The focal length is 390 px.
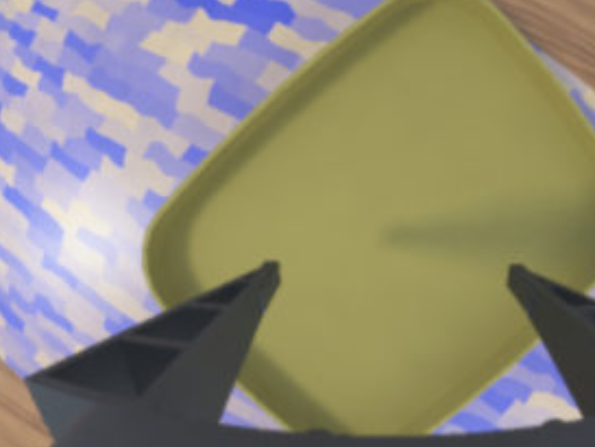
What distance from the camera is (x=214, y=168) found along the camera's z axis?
0.216 m

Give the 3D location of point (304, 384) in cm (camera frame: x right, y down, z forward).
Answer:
(0.1, 10.0, 22.6)

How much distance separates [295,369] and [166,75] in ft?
0.650

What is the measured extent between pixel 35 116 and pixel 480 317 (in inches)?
13.38

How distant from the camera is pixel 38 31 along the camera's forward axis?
23.6 centimetres

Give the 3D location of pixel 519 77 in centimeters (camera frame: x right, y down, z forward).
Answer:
(12.7, -8.8, 18.8)

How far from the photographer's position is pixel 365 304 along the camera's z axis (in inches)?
8.46

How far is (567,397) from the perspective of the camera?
20.4cm

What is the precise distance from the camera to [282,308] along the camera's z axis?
0.222 meters

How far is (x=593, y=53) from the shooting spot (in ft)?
0.590

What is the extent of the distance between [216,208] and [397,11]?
15.5 centimetres

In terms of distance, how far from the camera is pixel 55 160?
24.1 cm

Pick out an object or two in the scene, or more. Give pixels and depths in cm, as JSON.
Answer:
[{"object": "tray", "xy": [397, 214], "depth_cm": 20.7}]

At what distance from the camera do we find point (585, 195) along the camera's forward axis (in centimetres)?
18.8

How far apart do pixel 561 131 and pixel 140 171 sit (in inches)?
10.24
